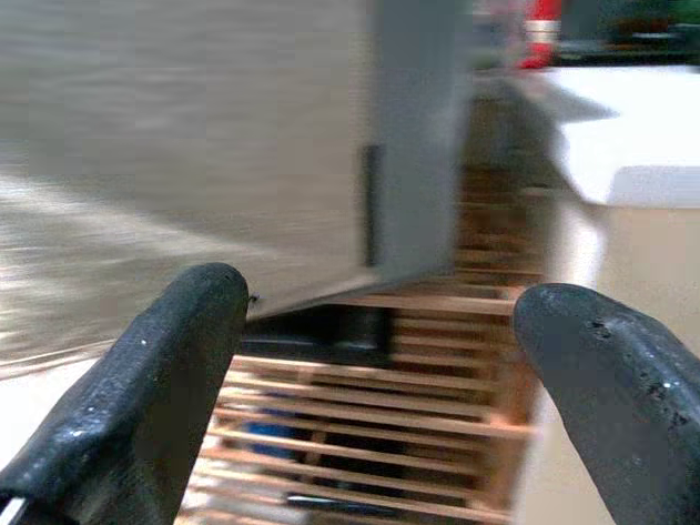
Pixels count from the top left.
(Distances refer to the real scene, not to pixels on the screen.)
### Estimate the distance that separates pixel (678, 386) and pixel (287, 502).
About 93 centimeters.

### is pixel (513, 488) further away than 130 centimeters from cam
Nope.

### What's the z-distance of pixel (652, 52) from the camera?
About 89 centimeters.

